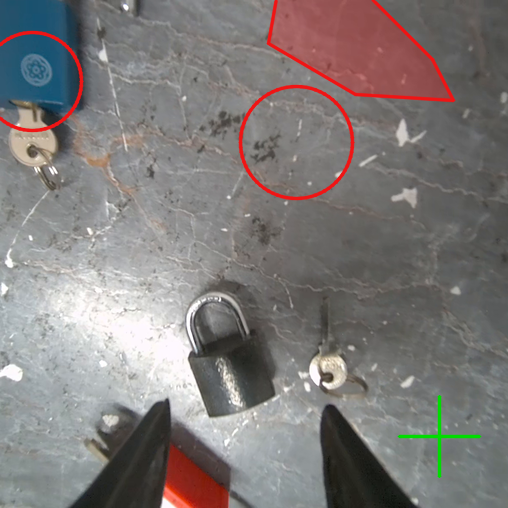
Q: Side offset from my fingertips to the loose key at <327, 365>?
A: That's 0.040 metres right.
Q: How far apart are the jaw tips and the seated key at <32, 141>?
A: It's 0.126 metres.
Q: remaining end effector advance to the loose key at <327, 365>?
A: Still 0.035 metres.
